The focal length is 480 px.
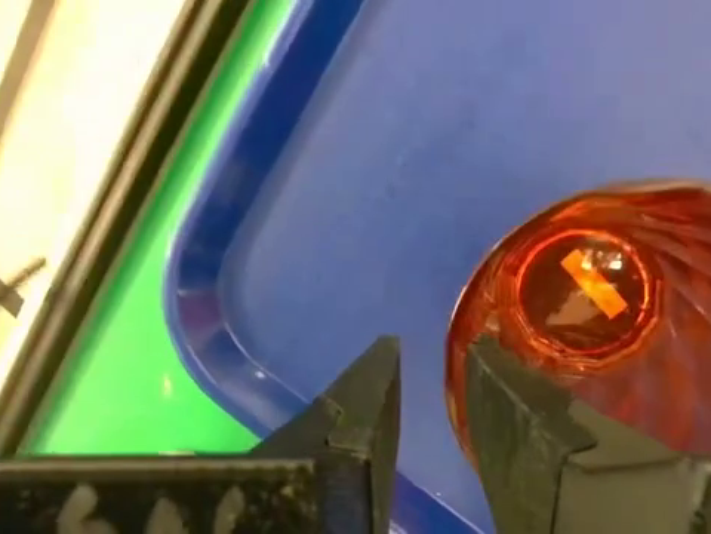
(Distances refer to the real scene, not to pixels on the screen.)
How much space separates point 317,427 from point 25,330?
316 millimetres

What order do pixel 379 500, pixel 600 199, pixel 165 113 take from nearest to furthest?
pixel 379 500 < pixel 600 199 < pixel 165 113

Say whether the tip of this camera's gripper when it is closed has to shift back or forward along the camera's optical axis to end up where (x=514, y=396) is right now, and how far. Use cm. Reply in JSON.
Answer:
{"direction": "back", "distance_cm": 3.7}

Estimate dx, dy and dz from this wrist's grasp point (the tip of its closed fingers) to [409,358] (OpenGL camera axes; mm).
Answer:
(10, -25, -129)

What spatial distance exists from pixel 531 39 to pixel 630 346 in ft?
0.46

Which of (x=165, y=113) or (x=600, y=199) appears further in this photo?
(x=165, y=113)

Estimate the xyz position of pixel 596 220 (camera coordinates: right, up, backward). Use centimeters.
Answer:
(10.3, 2.0, -19.9)

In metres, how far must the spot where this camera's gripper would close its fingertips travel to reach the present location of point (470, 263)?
0.12

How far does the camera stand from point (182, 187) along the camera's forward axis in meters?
0.27

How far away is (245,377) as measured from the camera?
264 mm

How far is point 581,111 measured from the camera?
19.8 cm

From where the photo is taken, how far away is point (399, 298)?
236 millimetres

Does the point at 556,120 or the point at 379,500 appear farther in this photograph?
the point at 556,120

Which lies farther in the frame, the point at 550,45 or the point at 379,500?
the point at 550,45

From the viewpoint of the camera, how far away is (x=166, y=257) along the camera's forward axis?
25.4cm

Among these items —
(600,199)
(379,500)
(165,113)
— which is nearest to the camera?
(379,500)

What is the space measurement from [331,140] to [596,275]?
0.14 metres

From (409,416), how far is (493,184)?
0.397 ft

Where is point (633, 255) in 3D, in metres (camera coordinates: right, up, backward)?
(0.118, 0.005, -0.195)

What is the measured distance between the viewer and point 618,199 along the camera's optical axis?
0.642 feet

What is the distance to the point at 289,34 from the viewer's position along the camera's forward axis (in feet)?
0.71

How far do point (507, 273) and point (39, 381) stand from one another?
0.30 metres

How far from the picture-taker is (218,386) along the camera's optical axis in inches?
10.12

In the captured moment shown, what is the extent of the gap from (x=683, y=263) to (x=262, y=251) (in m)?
0.20

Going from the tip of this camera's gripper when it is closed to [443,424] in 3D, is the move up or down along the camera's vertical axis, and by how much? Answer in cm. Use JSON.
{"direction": "down", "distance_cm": 5.9}

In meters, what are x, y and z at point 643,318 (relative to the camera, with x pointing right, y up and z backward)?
(0.123, -0.022, -0.196)

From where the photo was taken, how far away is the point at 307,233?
0.25 metres
